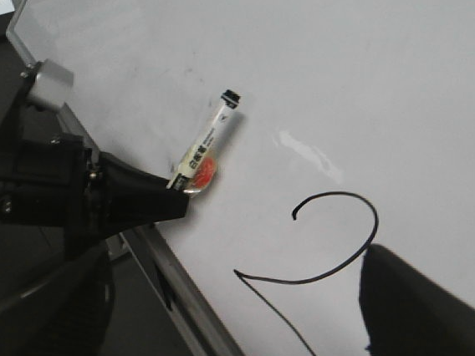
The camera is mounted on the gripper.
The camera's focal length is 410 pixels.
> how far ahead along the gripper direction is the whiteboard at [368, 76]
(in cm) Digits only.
19.7
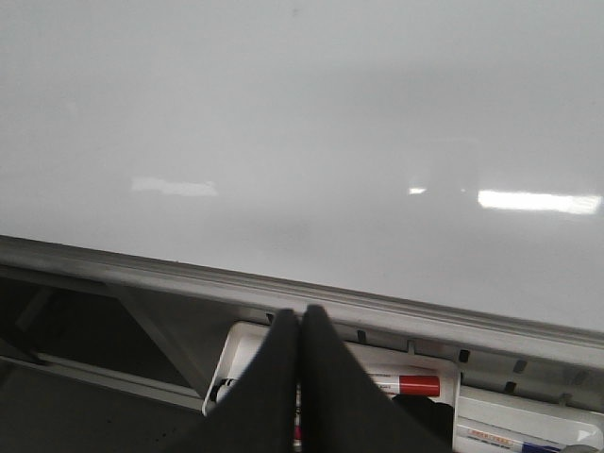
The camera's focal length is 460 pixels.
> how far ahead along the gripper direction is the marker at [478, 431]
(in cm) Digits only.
17.4
